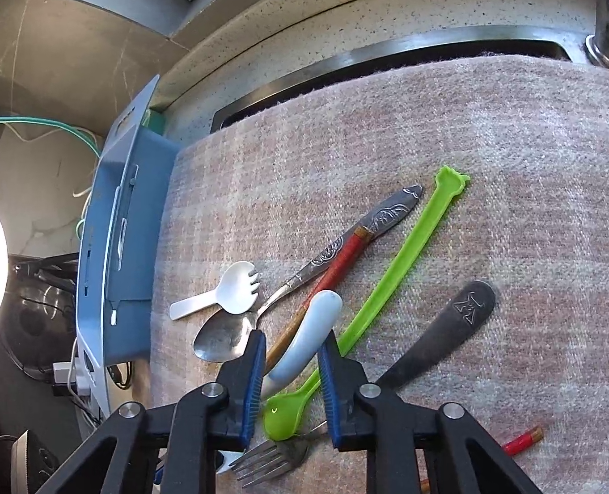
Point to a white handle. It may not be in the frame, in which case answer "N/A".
(307, 336)
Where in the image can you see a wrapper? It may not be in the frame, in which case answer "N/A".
N/A
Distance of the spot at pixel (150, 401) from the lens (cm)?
26.3 cm.
